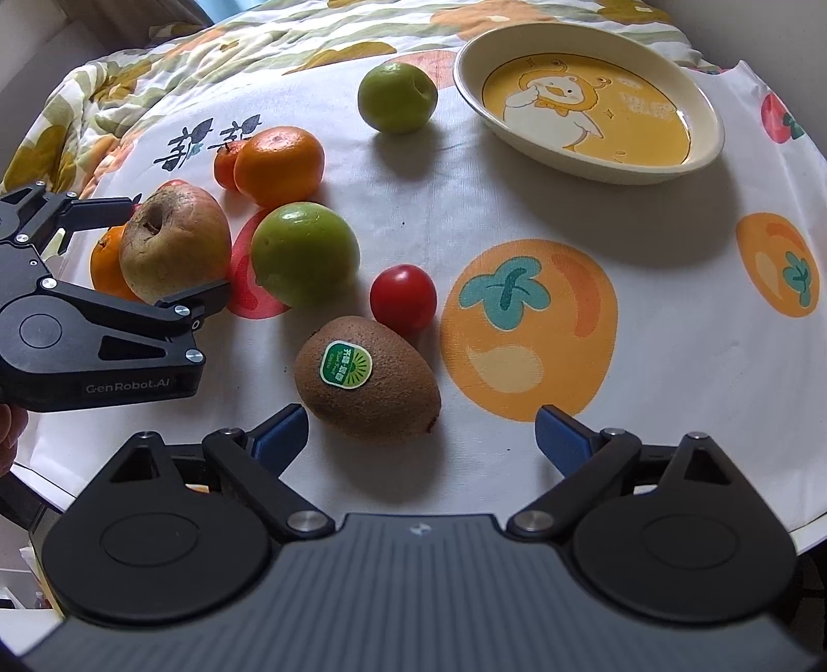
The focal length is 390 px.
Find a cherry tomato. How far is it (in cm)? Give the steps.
Pixel: (403, 298)
Endpoints: (375, 279), (433, 317)
Size in pixels = √((433 - 375)² + (317 - 279)²) = 69 px
Actual size ≈ 3.2 cm
Depth = focal length × actual size / size in pixels = 390 × 3.2 / 69 = 18.1 cm
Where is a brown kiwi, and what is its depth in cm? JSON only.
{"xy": [367, 378], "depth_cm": 14.6}
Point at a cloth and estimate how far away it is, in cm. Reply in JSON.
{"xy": [646, 362], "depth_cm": 16.6}
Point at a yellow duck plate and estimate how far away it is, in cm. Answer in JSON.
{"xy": [595, 173], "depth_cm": 18.9}
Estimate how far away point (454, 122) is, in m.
0.25
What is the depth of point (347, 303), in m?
0.20
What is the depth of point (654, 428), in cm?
15.3
